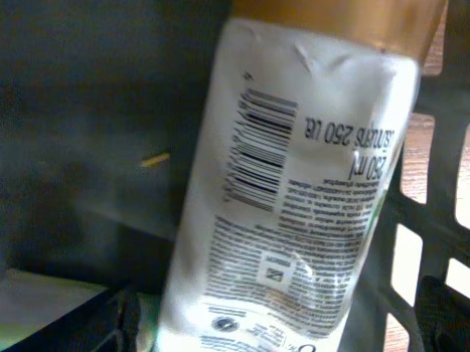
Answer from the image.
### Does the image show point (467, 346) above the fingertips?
No.

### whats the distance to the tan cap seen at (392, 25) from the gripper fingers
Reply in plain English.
Estimated at 0.075 m.

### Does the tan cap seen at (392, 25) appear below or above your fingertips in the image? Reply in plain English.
The tan cap seen at (392, 25) appears above the fingertips in the image.

